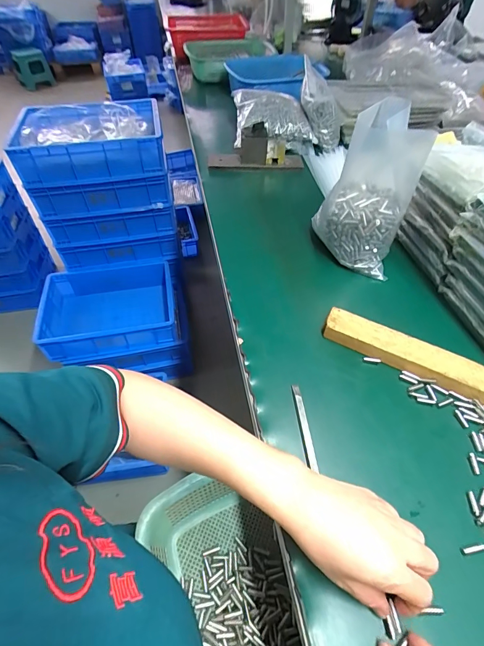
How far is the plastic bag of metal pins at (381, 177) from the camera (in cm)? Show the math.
Edges: (404, 98), (343, 266)
Real size ≈ 26.7 cm
Size in pixels = √((404 − 343)² + (266 − 98)²) = 179 px
Focal length ≈ 350 px
Distance from the camera = focal length × real size / size in pixels = 350 × 26.7 / 179 = 52.2 cm
